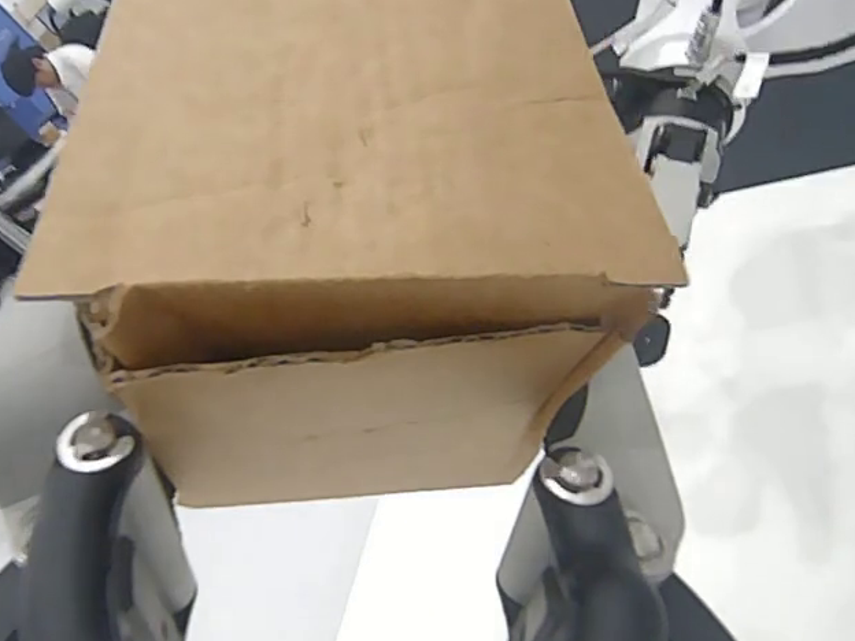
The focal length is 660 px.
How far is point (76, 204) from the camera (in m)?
0.089
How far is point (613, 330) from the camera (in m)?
0.089
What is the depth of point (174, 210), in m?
0.089
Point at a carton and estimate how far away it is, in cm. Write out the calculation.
Pixel: (333, 166)
Opposite edges: (31, 238), (665, 216)
Size in the image = √((665 − 31)² + (238 − 216)²) = 634 px
Real size ≈ 8.5 cm
Depth = focal length × real size / size in the image = 660 × 8.5 / 634 = 8.8 cm
